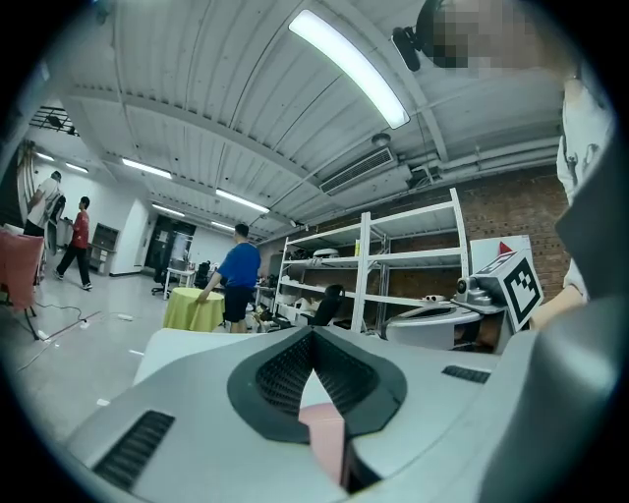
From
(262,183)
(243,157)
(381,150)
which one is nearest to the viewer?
(381,150)

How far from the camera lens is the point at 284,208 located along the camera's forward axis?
3916 millimetres

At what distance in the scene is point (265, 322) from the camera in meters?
2.414

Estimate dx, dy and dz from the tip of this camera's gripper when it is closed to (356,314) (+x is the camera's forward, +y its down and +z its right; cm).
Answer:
(138.8, 63.7, 45.1)

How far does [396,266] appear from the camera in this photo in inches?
73.59

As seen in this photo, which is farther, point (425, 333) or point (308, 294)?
point (308, 294)

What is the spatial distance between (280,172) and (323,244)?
1.579m

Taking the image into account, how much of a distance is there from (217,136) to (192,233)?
17.239ft

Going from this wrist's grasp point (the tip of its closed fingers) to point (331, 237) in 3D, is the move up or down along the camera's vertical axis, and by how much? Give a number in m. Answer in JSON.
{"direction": "up", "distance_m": 0.278}

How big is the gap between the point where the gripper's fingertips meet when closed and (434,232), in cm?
211.6

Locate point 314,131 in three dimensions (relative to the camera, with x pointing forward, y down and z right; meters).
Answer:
(1.619, -1.561, 0.004)

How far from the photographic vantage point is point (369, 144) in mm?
1674

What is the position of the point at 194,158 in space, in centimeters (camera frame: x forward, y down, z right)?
(213.9, -180.4, -232.6)

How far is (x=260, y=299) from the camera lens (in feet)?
16.524

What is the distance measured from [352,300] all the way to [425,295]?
1.101m

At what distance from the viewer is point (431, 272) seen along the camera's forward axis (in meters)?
1.553

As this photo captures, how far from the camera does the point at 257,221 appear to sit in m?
5.103

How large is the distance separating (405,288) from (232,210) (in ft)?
16.594

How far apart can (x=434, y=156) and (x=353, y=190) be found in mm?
1254

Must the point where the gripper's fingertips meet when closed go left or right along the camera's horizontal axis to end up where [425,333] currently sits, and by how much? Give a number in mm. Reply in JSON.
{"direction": "right", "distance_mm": 106}

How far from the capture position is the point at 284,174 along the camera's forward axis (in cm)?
254.7

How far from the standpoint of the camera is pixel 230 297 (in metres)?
1.650

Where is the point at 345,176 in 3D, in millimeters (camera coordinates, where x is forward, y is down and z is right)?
(2043, -1113, 471)

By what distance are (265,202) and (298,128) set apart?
2.392 metres

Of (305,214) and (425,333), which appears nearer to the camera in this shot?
(425,333)

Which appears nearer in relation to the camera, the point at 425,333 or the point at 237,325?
the point at 425,333

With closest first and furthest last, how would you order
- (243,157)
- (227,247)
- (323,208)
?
(243,157) < (323,208) < (227,247)
